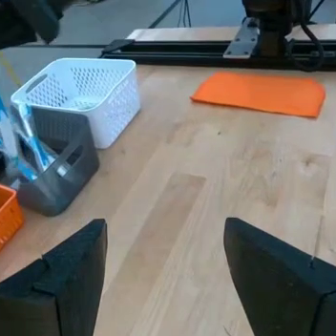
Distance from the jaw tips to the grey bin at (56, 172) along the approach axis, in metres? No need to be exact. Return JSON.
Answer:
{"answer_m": 0.28}
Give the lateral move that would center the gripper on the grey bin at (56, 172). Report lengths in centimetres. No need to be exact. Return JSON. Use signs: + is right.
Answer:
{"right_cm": -11}
